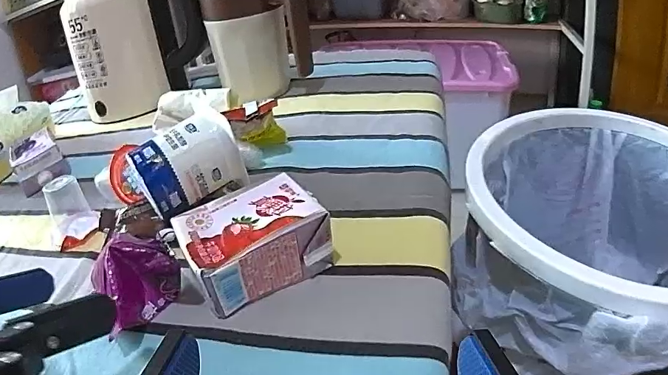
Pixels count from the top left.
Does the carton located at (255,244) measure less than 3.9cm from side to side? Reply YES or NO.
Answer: NO
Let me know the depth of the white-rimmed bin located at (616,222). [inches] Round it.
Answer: 15in
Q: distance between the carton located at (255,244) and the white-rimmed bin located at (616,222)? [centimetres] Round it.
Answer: 36cm
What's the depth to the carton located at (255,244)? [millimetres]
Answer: 215mm
